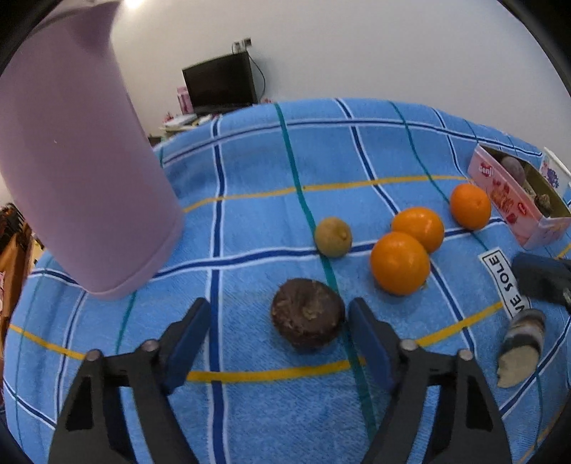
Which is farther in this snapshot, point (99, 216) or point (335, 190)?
point (335, 190)

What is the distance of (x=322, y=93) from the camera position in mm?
1154

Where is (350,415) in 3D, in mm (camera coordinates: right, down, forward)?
(36, 87, 81)

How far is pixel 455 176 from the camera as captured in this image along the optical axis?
0.665 ft

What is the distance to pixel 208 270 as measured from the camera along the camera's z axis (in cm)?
15.0

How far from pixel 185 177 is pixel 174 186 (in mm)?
17

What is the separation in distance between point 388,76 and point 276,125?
1.20 metres

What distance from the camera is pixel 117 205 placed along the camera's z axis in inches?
4.64

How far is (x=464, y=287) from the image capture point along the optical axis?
0.12m

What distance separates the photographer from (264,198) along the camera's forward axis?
19.8 cm

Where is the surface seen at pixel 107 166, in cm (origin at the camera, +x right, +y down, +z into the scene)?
(-11.1, -5.1, 10.2)

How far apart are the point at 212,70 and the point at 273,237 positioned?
1810mm

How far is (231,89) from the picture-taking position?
1324mm

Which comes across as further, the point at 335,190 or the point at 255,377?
the point at 335,190

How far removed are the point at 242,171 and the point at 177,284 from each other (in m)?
0.13

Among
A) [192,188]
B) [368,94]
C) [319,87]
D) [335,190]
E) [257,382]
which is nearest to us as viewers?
[257,382]

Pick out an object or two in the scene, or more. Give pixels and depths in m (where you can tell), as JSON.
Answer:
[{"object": "small olive-brown fruit", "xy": [333, 236], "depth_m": 0.136}, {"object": "blue checked towel", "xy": [250, 171], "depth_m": 0.216}, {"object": "tall mauve matte cylinder", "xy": [82, 171]}, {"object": "open pink cardboard box", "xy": [507, 200]}]

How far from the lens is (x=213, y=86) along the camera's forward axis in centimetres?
136.6
